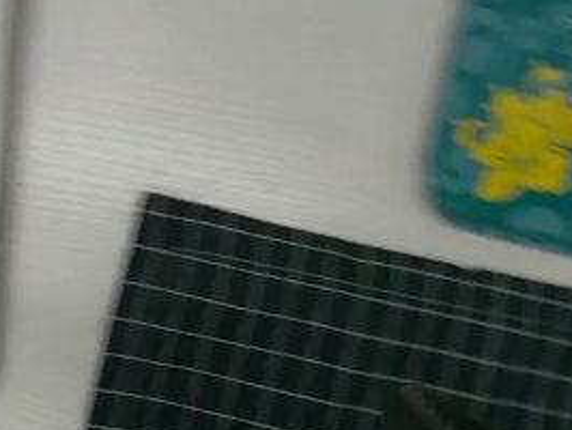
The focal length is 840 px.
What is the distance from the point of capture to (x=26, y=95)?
36.9 cm

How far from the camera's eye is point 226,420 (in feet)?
1.241

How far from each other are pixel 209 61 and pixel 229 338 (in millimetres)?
125

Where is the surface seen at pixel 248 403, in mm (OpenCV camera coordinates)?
(-17, 86, 380)

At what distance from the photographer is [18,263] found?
1.203ft

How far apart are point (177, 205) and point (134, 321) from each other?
0.182 ft

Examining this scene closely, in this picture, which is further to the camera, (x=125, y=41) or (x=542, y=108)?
(x=542, y=108)

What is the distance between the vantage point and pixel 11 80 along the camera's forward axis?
0.368m

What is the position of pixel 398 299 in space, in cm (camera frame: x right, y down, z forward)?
(5.1, 4.0, 39.1)

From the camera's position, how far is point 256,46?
0.385 meters

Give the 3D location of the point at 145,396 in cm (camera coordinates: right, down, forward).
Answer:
(-6.4, 8.3, 37.3)

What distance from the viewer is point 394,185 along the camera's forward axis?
0.393 meters

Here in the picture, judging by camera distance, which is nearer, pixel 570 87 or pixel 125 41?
pixel 125 41

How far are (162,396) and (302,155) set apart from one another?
0.414 ft

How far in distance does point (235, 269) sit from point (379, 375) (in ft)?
0.272

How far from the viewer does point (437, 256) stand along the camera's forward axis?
0.397 meters

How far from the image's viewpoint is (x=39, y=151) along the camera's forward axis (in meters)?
0.369

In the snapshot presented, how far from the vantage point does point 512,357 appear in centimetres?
39.9

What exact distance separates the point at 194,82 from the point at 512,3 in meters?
0.148

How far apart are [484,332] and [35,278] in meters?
0.208

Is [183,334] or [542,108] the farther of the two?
[542,108]
